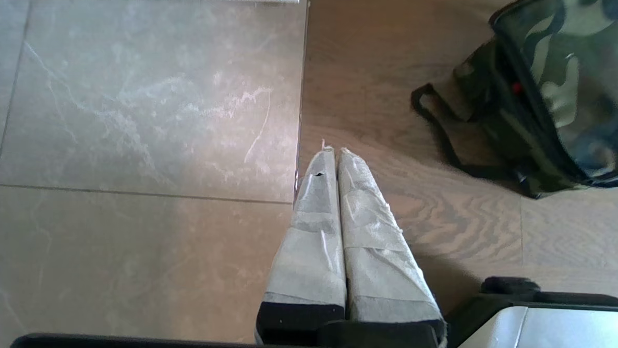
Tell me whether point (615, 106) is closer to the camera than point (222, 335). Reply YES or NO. YES
